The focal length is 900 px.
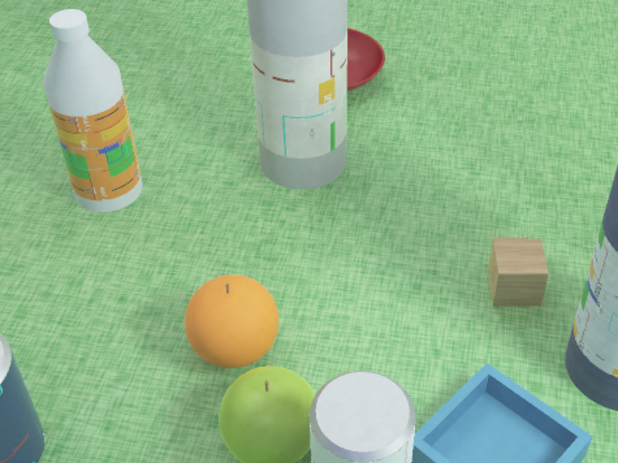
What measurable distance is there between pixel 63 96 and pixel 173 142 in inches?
7.14

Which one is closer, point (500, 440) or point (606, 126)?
point (500, 440)

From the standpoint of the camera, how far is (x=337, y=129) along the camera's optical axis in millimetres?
852

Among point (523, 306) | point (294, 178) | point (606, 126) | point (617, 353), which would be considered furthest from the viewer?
point (606, 126)

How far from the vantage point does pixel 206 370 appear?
0.733 metres

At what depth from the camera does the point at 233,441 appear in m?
0.634

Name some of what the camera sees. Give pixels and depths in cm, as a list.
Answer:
- tray (498, 446): 67.2 cm
- bottle (90, 117): 78.9 cm
- can (361, 445): 54.0 cm

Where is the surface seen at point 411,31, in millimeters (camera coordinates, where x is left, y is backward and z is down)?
(-125, -1082, -243)

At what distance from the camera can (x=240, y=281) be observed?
0.710 metres

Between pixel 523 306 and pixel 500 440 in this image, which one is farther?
pixel 523 306

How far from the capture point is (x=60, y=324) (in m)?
0.771

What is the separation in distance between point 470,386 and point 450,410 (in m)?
0.027

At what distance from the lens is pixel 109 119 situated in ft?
2.627

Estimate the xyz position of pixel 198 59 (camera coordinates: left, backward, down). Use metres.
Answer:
(0.129, -1.048, -0.201)

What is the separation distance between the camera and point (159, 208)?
0.869 metres

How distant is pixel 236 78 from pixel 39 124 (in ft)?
0.718

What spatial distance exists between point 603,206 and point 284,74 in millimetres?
333

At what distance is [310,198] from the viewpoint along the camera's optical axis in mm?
875
